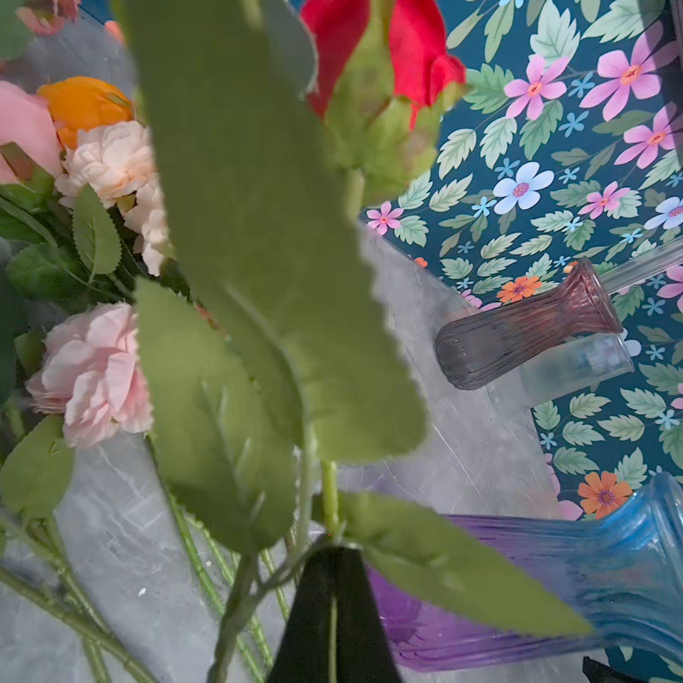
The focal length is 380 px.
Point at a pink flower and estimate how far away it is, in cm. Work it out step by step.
Position in the image: (87, 382)
Opposite edges: (74, 315), (97, 442)
Apparent size = sqrt((97 - 74)**2 + (442 - 315)**2) = 129 px
True size ~ 6.1 cm
Distance = focal length * true size / apparent size = 380 * 6.1 / 129 = 18.0 cm
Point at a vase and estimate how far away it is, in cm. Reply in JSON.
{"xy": [482, 345], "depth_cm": 53.4}
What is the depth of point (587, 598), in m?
0.234
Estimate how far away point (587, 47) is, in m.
0.424
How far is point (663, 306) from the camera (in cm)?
72.2
